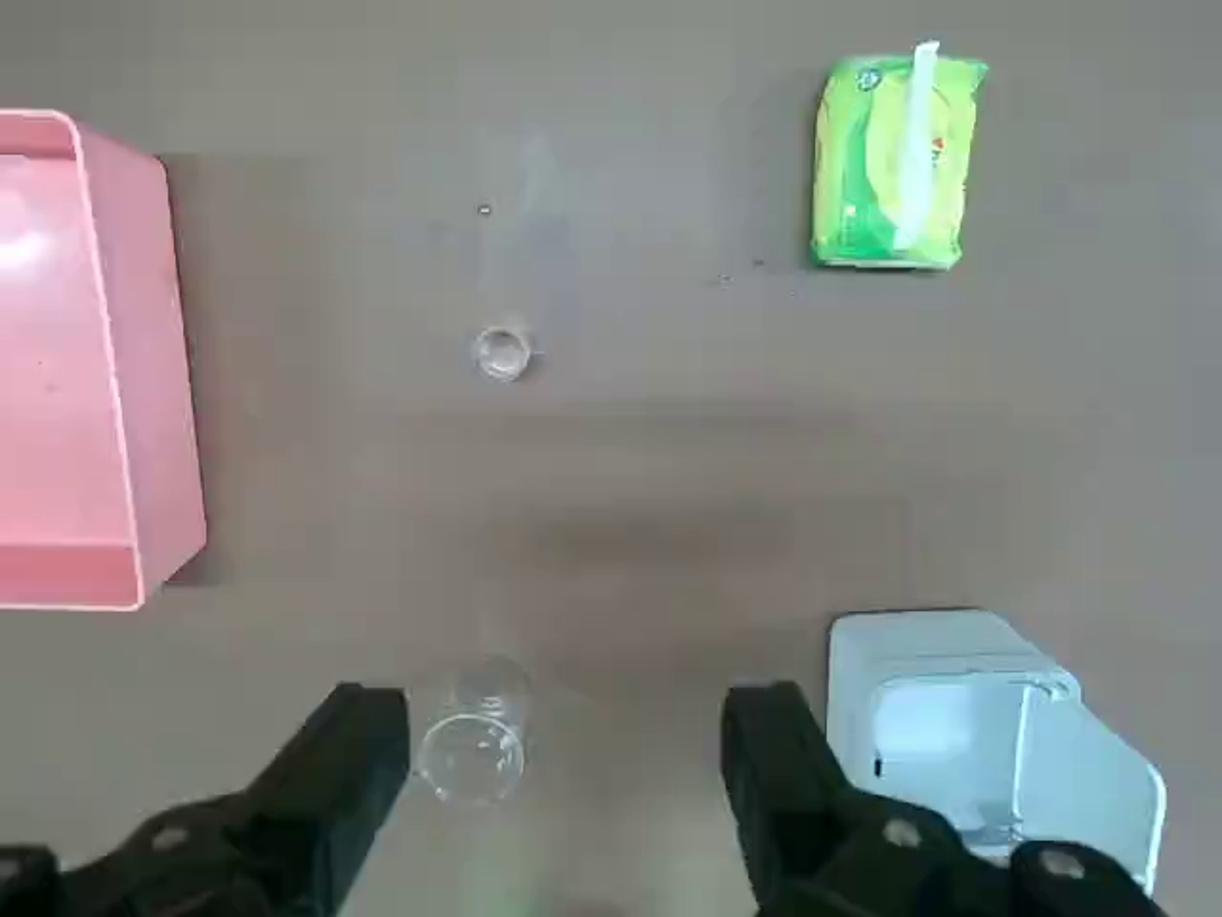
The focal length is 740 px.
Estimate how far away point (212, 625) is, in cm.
62.0
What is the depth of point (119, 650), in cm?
62.5
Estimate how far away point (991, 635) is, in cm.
56.1
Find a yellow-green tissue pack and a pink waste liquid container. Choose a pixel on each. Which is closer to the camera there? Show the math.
Yellow-green tissue pack: at (898, 115), depth ≈ 46.5 cm
Pink waste liquid container: at (100, 463), depth ≈ 58.4 cm
Compare the depths: 46.5 < 58.4
Answer: yellow-green tissue pack
